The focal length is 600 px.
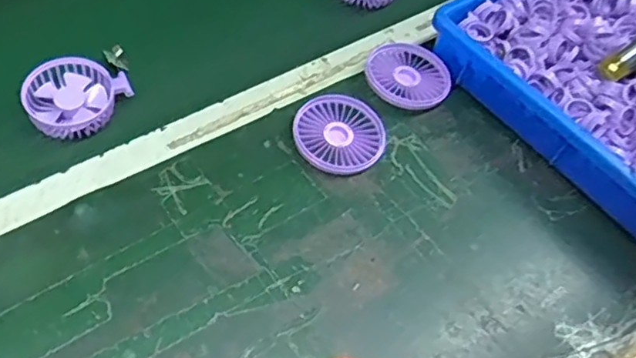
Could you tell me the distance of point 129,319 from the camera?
0.464m

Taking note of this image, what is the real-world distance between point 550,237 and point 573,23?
0.734 ft

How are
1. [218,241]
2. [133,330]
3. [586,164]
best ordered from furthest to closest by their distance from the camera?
[586,164] → [218,241] → [133,330]

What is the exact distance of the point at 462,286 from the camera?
0.543 m

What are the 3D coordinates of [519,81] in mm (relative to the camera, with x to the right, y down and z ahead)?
(186, -91, 613)

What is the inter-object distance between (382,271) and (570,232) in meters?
0.193

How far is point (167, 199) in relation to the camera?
1.733 feet

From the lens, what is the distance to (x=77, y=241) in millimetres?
488

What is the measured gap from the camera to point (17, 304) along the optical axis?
17.65 inches

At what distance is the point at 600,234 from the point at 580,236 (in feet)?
0.066

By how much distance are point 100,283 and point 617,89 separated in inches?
19.94

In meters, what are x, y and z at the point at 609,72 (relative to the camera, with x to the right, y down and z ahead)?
(0.271, -0.099, 0.630)

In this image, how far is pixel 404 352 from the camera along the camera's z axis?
0.501 meters

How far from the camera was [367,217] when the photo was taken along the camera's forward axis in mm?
561

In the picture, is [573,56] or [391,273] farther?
[573,56]

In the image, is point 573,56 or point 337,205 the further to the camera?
point 573,56

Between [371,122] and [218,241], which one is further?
[371,122]

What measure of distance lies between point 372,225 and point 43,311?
294 mm

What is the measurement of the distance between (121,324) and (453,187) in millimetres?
334

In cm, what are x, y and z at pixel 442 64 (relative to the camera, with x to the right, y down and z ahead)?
(12.9, -12.1, 67.5)

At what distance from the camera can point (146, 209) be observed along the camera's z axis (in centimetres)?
51.8

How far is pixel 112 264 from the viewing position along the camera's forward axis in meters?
0.485

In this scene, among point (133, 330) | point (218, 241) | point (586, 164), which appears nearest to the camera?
point (133, 330)
